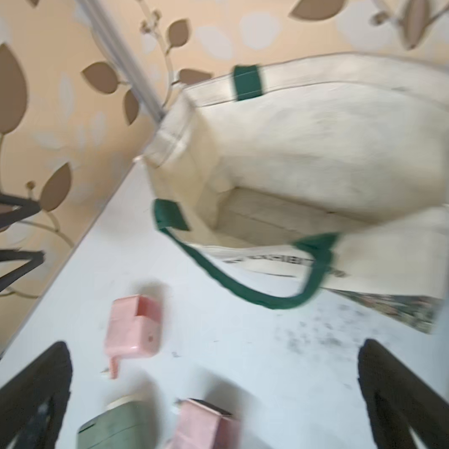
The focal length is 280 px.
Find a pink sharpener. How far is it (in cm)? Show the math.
Position in the image: (133, 331)
Opposite edges: (106, 335), (159, 339)
Apparent size = sqrt((159 - 106)^2 + (339 - 335)^2) = 53 px
True size: about 8.3 cm
Distance from the camera = focal length * true size / apparent size = 280 * 8.3 / 53 = 43.8 cm
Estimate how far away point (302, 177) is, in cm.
44.2
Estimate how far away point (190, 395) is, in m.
0.391
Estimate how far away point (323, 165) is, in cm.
40.6
